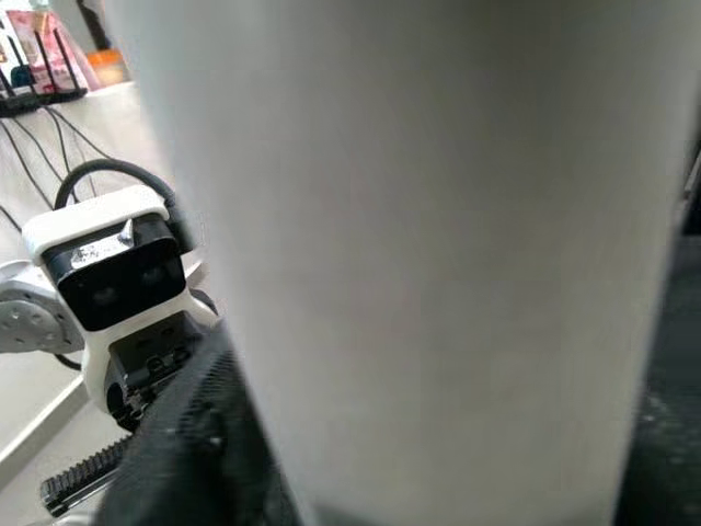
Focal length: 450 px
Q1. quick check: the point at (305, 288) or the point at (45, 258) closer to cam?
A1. the point at (305, 288)

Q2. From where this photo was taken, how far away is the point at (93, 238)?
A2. 17.3 centimeters

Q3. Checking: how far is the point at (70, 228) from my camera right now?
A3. 17.0 centimeters

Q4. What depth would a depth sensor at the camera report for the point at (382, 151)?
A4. 4.0 centimeters

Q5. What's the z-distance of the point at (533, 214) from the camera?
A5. 4.2 centimeters

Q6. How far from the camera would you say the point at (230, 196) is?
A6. 4.8 centimeters

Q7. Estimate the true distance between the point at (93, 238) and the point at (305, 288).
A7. 15.7 centimeters

